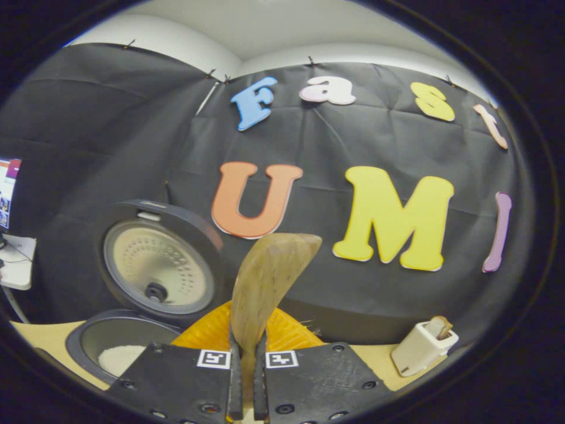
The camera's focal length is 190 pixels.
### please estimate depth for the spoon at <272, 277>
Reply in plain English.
It's about 8.0 centimeters away.

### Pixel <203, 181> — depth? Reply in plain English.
Looks like 71.1 centimeters.

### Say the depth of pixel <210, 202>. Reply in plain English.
Around 67.2 centimeters.

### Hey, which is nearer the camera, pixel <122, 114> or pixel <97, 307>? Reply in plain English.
It's pixel <97, 307>.

